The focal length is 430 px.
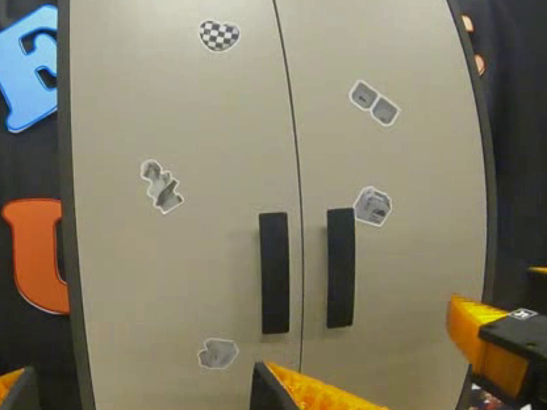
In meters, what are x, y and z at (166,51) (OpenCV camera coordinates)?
(-0.118, -0.205, 0.453)

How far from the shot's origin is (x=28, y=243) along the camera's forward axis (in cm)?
81.9

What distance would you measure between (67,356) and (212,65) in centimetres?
81.6

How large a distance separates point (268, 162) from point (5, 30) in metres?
0.844

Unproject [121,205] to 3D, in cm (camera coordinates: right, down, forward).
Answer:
(-16.9, 0.1, 44.8)

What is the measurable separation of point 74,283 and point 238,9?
42.7 centimetres

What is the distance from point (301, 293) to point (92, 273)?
24.9 cm

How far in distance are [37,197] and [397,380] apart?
823 millimetres

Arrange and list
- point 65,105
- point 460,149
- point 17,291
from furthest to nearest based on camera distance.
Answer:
point 17,291
point 460,149
point 65,105

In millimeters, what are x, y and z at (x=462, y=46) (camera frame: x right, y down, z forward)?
(290, -246, 531)

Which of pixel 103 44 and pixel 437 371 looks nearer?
pixel 103 44

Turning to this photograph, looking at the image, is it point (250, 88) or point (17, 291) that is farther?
point (17, 291)

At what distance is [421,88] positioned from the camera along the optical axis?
0.512 meters

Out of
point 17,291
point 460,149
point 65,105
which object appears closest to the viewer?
point 65,105

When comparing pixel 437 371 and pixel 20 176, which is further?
pixel 20 176

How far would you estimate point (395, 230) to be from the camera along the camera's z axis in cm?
51.4

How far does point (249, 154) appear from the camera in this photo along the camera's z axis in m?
0.476

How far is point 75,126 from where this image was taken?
0.434m

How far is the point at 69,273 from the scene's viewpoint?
43.7 cm

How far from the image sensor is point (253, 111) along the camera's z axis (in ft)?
1.562

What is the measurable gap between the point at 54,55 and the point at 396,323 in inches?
37.09

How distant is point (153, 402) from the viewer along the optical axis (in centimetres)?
46.7

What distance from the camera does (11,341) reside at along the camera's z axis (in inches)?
31.73
